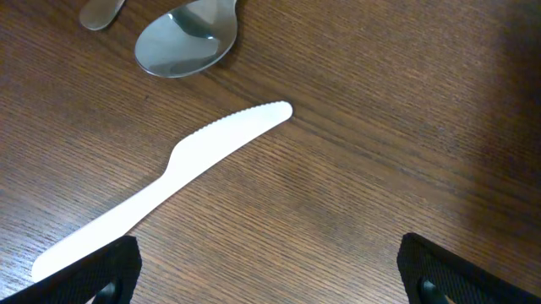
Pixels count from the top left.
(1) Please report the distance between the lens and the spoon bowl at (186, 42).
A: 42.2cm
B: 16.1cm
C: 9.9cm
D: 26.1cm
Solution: B
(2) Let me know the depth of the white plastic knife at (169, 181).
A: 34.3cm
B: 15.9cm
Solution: B
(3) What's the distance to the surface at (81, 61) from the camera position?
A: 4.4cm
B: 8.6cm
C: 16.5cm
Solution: C
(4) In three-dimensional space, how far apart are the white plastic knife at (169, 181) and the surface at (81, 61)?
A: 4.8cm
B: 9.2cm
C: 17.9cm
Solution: B
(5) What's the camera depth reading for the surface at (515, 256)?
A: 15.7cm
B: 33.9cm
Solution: A
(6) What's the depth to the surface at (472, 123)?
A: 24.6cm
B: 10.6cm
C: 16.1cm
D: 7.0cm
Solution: C
